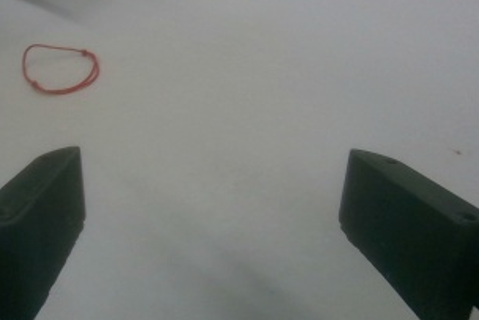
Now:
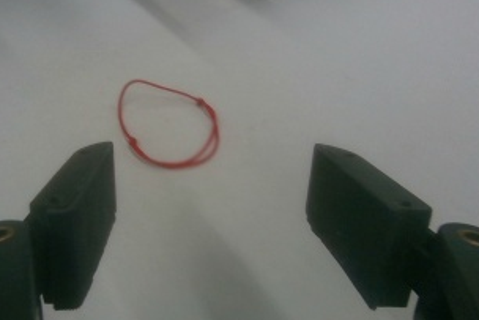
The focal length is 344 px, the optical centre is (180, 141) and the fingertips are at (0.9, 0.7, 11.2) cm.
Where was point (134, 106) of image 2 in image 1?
[36, 66]
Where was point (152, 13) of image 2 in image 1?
[44, 7]
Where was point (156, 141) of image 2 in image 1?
[52, 80]
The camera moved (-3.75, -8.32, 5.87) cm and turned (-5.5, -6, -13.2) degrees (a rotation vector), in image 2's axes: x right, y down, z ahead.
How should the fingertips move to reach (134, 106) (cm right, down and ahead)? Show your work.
Same point in image 1: (36, 66)
Lens distortion: small
Without the rotation = (36, 66) rotated by (5.5, 6, 13.2) degrees = (97, 7)
Shift in y = 7 - 106 = -99 px
Pixels from centre = 7 - 141 = -134 px
Depth = (focal length * move down - pixels from centre * move ahead) / shift = (344 * (-8.32) - (-134) * 5.87) / (-99) = (-2862.08 - (-786.58)) / (-99) = -2075.5 / (-99) = 21.0 cm
Right of the camera = (x - centre x) * depth / focal length = (134 - 180) * 21.0 / 344 = -2.8 cm
Down from the camera = (y - centre y) * depth / focal length = (106 - 141) * 21.0 / 344 = -2.1 cm
From the fingertips = (right, down, depth) - fingertips = (-2.8, -2.1, 21.0) - (0.9, 0.7, 11.2) = (-3.7, -2.8, 9.8) cm
Is that point where the fingertips would close? no
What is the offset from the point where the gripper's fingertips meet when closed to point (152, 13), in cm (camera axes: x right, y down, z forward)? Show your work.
Same point in image 1: (44, 7)
Lens distortion: small
Without the rotation = (44, 7) rotated by (5.5, 6, 13.2) degrees = (117, -52)
Shift in y = -52 - 13 = -65 px
Pixels from centre = -52 - 141 = -193 px
Depth = (focal length * move down - pixels from centre * move ahead) / shift = (344 * (-8.32) - (-193) * 5.87) / (-65) = (-2862.08 - (-1132.91)) / (-65) = -1729.17 / (-65) = 26.6 cm
Right of the camera = (x - centre x) * depth / focal length = (152 - 180) * 26.6 / 344 = -2.2 cm
Down from the camera = (y - centre y) * depth / focal length = (13 - 141) * 26.6 / 344 = -9.9 cm
From the fingertips = (right, down, depth) - fingertips = (-2.2, -9.9, 26.6) - (0.9, 0.7, 11.2) = (-3.1, -10.6, 15.4) cm
Is that point where the fingertips would close? no
